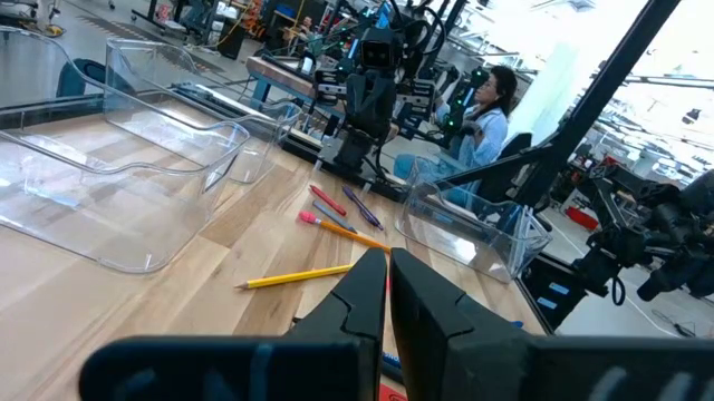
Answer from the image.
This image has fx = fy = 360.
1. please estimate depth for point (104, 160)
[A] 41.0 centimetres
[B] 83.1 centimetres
[A] 41.0 centimetres
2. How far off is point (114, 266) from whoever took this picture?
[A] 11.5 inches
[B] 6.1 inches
[A] 11.5 inches
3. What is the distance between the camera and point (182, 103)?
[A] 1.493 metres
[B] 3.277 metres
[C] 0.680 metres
[C] 0.680 metres
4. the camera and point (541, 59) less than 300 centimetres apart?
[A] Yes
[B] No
[B] No
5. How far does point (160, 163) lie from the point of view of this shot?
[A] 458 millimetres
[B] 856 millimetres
[A] 458 millimetres
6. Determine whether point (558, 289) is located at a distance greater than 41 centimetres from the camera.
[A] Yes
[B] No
[A] Yes
